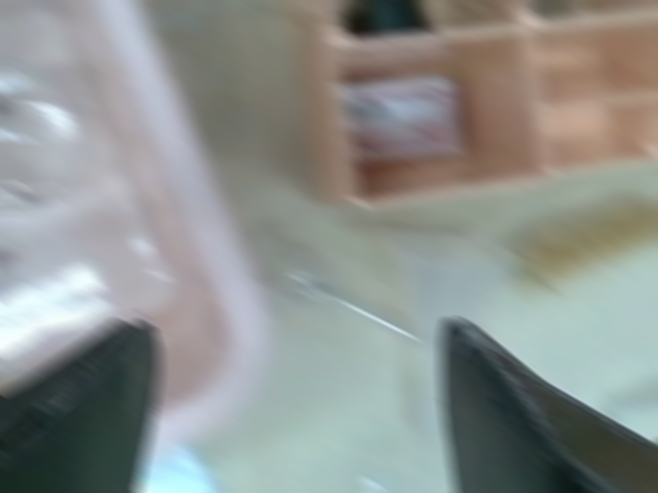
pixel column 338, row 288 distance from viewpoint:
0.385 m.
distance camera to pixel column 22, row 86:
0.348 m.
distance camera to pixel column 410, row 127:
0.371 m.
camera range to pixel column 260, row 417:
0.380 m.
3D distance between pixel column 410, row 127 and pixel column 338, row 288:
0.087 m.
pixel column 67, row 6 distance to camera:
0.350 m.
